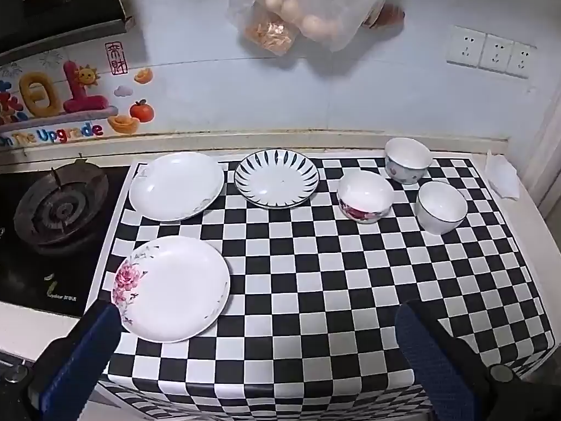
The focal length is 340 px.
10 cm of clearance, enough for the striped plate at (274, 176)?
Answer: no
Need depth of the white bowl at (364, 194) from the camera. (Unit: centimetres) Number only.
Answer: 64
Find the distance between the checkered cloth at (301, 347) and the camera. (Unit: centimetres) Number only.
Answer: 46
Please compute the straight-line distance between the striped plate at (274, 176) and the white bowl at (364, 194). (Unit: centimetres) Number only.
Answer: 20
